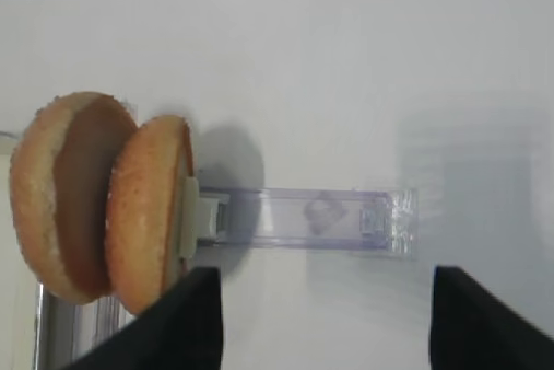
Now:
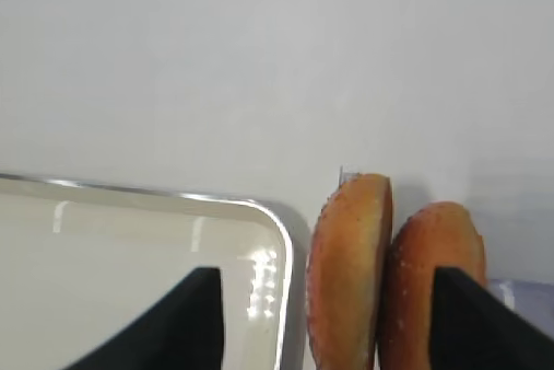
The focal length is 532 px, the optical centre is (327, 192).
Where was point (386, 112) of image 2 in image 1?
[147, 38]
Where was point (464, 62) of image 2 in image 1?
out of view
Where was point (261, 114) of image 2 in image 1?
[23, 46]
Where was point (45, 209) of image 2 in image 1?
out of view
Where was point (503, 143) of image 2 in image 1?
[255, 64]
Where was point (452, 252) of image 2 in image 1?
[146, 154]
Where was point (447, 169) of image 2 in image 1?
[207, 90]
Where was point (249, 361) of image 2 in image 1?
[29, 287]
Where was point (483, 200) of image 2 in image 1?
[240, 118]
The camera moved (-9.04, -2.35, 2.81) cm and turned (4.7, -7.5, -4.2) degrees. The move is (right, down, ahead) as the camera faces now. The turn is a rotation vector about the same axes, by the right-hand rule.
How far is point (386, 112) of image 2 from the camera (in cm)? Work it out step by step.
In image 1: (147, 38)
Lens distortion: small
Corrected for the turn = (147, 38) rotated by (-4.7, 7.5, 4.2) degrees = (234, 79)
Disparity in x = 234 − 386 = -152 px
Pixels from centre = 234 − 327 = -93 px
Depth = (focal length × move right − pixels from centre × move ahead) ÷ disparity = (532 × (-9.04) − (-93) × 2.81) ÷ (-152) = (-4809.28 − (-261.33)) ÷ (-152) = -4547.95 ÷ (-152) = 29.9 cm
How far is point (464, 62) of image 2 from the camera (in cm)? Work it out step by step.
In image 1: out of view, so can't triangulate
Depth ≈ 29.6 cm
